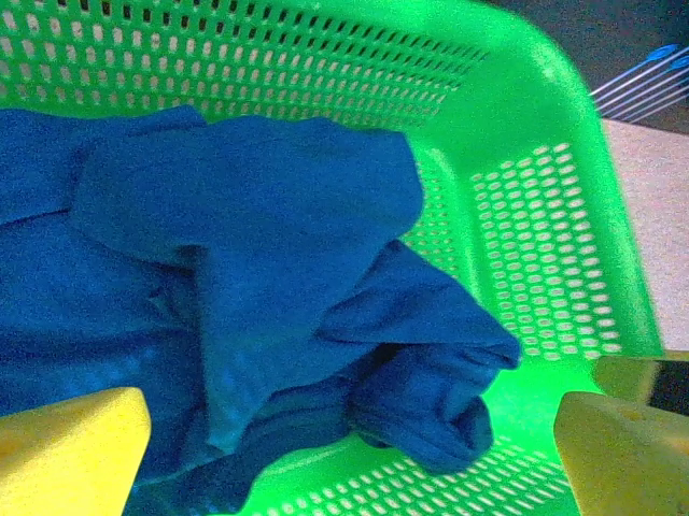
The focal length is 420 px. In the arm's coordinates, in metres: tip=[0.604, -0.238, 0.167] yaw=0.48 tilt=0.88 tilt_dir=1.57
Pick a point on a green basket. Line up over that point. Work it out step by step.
Green basket: at (524, 223)
Spot straight below the gripper: (217, 391)
Gap right in the picture: about 0.182 m
Gap up in the picture: about 0.107 m
Picture right, in the arm's axes = (cos(yaw), sin(yaw)) = (cos(0.48), sin(0.48)) = (0.887, 0.462)
Picture up, in the arm's axes = (-sin(yaw), cos(yaw)) = (-0.462, 0.887)
Move = gap right * picture right + gap up * picture up = 0.182 * (0.887, 0.462) + 0.107 * (-0.462, 0.887) = (0.112, 0.179) m
Goal = tip + move = (0.604, -0.238) + (0.112, 0.179) = (0.716, -0.059) m
Length of the move = sqrt(0.112^2 + 0.179^2) = 0.211 m
Lined up already (within 0.02 m)? 0.211 >= 0.02, so no
